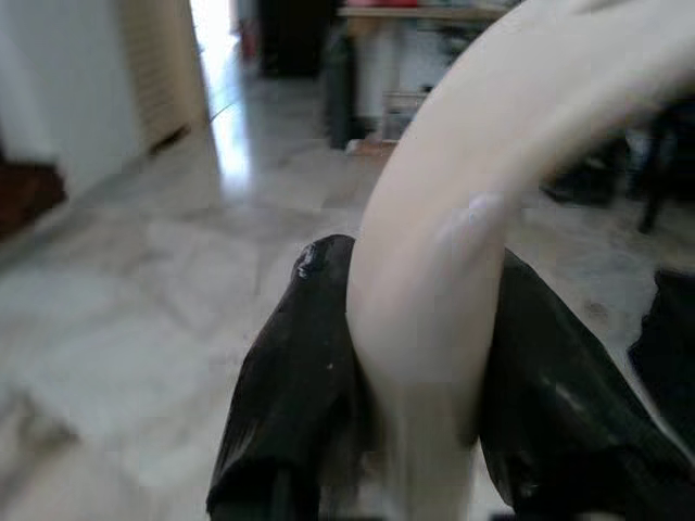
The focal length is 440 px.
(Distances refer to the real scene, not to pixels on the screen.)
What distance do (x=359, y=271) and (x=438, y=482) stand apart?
1.56 inches

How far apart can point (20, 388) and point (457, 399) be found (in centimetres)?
120.4

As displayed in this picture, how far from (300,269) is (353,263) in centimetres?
1.6

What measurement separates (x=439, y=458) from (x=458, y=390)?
0.048ft

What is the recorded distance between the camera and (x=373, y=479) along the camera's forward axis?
6.9cm

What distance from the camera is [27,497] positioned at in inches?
31.39

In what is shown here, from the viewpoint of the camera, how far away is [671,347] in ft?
2.931

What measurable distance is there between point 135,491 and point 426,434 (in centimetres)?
93.9

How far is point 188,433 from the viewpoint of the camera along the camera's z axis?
88.9 centimetres

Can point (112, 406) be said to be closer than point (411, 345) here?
No

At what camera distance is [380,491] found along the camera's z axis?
70mm

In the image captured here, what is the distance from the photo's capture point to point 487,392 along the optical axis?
6.3 centimetres

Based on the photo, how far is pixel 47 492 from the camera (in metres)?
0.804

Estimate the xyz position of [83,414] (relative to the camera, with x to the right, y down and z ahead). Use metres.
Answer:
(-0.551, 0.343, 0.921)

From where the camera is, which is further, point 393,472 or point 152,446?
point 152,446

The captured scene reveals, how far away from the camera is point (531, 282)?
6.8 cm

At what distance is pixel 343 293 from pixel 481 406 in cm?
2.7

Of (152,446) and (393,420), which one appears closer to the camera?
(393,420)

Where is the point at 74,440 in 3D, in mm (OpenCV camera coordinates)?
(-541, 378, 875)

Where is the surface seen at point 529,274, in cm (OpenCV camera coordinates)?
(3.1, 0.4, 7.3)

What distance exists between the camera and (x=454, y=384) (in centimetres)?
6.0
